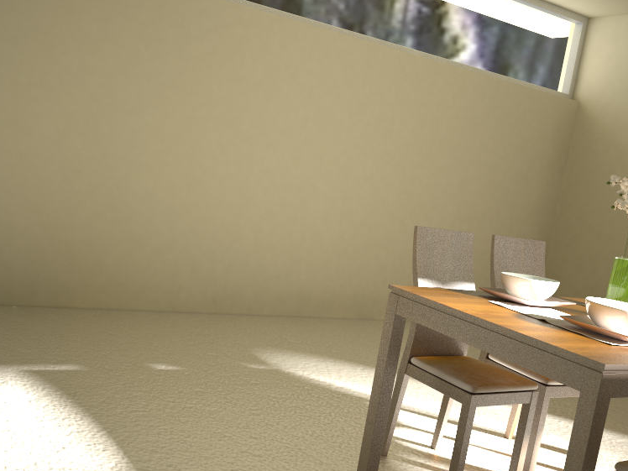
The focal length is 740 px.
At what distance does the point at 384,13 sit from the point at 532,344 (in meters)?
4.20

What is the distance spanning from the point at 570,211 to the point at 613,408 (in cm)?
276

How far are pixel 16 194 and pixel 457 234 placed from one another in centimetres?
282

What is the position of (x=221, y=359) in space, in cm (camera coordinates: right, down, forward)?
(-54, 72, 431)

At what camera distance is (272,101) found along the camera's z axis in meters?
5.43

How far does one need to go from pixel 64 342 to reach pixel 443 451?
7.02 ft

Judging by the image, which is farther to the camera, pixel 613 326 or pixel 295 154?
pixel 295 154

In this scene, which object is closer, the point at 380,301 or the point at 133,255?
the point at 133,255

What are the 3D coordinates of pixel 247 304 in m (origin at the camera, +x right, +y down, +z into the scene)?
(-0.50, 0.52, 5.60)

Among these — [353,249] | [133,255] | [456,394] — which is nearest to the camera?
[456,394]

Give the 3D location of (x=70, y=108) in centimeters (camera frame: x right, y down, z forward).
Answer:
(-154, -80, 470)

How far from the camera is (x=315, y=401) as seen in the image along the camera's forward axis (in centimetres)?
384

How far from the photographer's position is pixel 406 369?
3169 millimetres

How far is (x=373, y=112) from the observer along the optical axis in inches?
232

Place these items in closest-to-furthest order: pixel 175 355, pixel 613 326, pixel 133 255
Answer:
pixel 613 326, pixel 175 355, pixel 133 255

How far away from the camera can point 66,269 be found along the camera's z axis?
486 centimetres

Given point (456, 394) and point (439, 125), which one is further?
point (439, 125)

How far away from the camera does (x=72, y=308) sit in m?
4.92

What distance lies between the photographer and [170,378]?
12.5 feet

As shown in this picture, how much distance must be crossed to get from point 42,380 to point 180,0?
2720 mm

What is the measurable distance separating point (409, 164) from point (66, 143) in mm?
2770

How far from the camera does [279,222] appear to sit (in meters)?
5.63

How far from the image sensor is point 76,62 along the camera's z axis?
4677 millimetres
